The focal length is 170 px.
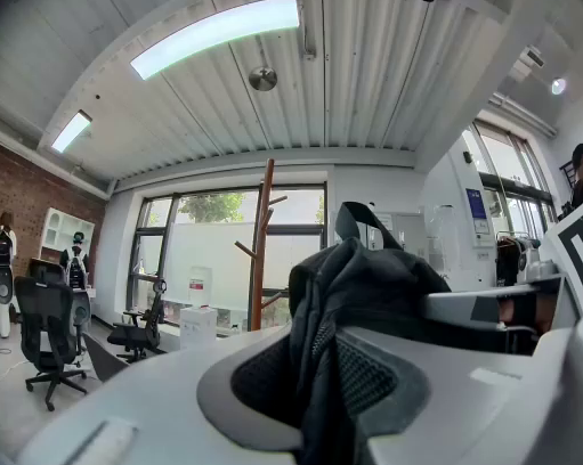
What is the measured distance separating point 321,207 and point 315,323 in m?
2.408

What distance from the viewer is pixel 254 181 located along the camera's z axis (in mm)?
2610

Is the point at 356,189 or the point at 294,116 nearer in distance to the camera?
the point at 294,116

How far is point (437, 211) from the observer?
4.887 ft

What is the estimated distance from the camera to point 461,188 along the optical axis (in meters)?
1.815

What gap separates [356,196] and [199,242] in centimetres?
245.6

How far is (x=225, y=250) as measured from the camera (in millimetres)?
2508

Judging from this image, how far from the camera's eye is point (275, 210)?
100.73 inches

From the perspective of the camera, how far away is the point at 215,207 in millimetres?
2794

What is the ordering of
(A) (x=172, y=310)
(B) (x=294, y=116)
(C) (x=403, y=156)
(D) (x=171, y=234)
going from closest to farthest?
(B) (x=294, y=116)
(C) (x=403, y=156)
(A) (x=172, y=310)
(D) (x=171, y=234)

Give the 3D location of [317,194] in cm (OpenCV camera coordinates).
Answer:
(38.2, -57.2, 250.4)

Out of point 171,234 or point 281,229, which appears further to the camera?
point 171,234

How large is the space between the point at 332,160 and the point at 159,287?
8.820 feet

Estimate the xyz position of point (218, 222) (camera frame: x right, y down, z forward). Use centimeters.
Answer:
(-115.6, -15.9, 266.6)

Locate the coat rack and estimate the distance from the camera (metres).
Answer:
(260, 244), 0.617 metres

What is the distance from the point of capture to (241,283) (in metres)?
2.329

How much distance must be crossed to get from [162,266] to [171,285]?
0.412m

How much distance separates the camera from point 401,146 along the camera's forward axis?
6.498 feet
